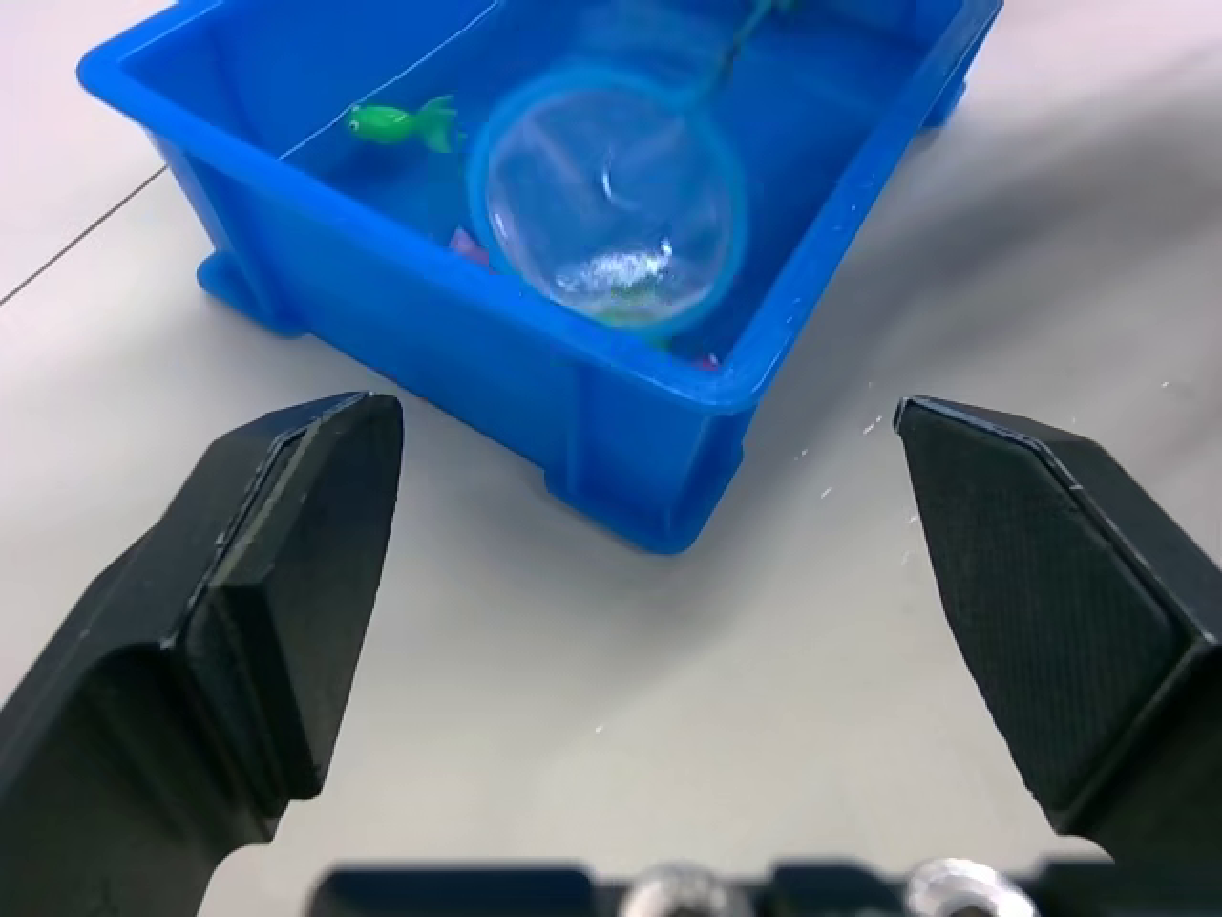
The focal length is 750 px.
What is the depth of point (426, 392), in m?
0.226
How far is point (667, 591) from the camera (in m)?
0.215
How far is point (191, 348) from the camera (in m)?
0.248
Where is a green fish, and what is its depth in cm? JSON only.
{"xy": [375, 123], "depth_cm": 24.8}
